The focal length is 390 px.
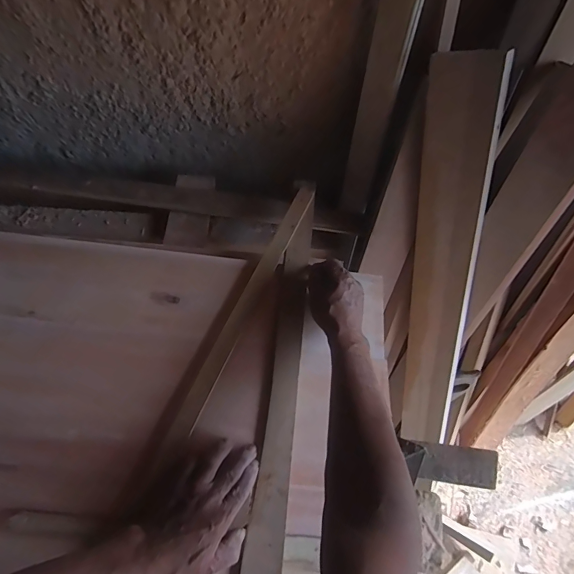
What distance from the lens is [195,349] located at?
0.587 meters

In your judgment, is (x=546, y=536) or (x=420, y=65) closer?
(x=420, y=65)

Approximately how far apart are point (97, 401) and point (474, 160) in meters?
0.624

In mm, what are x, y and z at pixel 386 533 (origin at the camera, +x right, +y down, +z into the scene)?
(75, 186, 296)

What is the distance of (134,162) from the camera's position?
0.901 metres

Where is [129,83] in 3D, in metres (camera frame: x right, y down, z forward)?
(-0.294, -0.380, 0.732)

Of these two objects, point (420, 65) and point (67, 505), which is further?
point (420, 65)

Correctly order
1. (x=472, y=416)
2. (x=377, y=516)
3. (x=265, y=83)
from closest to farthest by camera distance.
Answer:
(x=377, y=516), (x=265, y=83), (x=472, y=416)

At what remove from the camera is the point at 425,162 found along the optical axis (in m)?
0.606

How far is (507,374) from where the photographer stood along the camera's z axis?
2.991ft

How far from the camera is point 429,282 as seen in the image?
0.728 metres

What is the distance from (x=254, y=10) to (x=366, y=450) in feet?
2.132

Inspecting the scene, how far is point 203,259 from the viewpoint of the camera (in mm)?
666

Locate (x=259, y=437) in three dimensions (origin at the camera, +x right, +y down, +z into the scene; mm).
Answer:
(-37, 205, 534)

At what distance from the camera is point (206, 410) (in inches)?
21.11

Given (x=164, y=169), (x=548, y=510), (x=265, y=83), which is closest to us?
(x=265, y=83)

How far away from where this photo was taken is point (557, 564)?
45.84 inches

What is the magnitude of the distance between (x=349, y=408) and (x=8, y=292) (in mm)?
548

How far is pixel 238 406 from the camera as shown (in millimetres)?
547

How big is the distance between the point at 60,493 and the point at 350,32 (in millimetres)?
789

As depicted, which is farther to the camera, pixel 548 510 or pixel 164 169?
pixel 548 510

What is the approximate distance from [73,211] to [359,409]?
2.337 ft

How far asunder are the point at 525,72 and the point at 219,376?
657 millimetres
